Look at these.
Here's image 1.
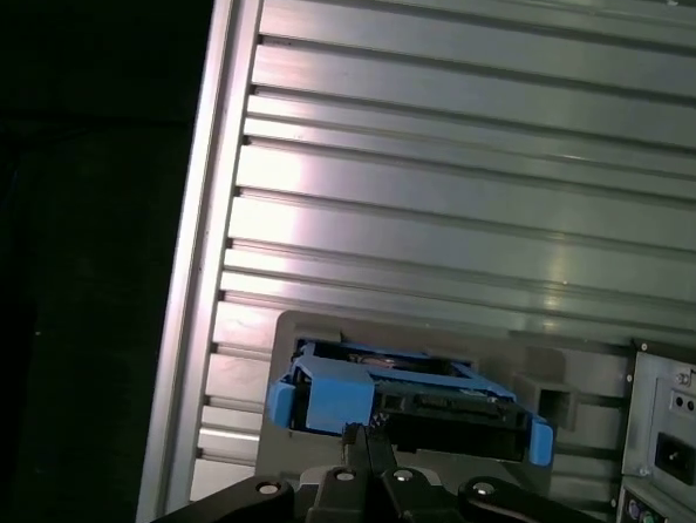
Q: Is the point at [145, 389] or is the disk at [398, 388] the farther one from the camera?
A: The point at [145, 389].
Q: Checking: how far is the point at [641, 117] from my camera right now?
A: 0.360 metres, roughly.
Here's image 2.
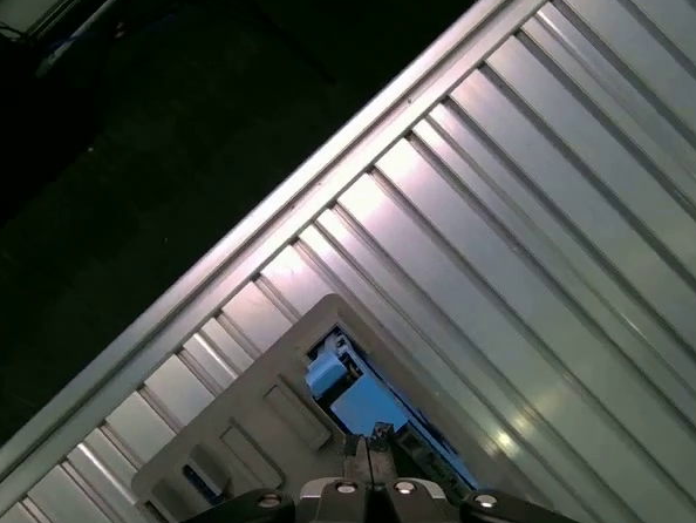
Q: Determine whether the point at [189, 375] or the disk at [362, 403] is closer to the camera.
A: Going with the disk at [362, 403].
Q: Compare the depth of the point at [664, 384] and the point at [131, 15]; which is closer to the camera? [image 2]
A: The point at [664, 384] is closest.
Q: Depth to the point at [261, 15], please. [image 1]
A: 0.355 metres or so.
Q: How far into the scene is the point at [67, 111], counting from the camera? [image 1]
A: Somewhere near 1.129 metres.
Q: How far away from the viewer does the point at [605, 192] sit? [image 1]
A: The camera is 0.358 metres from the point at [605, 192].
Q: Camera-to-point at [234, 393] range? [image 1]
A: 0.344 metres or so.
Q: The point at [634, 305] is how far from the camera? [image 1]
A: Looks like 0.357 metres.
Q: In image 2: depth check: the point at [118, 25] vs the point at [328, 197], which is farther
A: The point at [118, 25], by depth.
